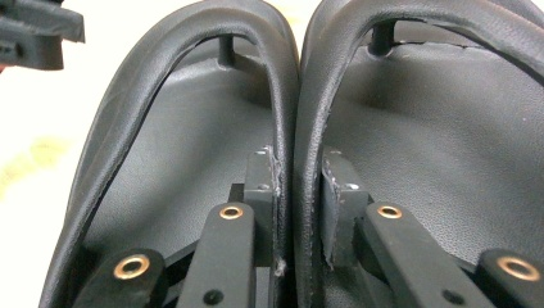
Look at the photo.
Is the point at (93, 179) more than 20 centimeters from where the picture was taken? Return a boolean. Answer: false
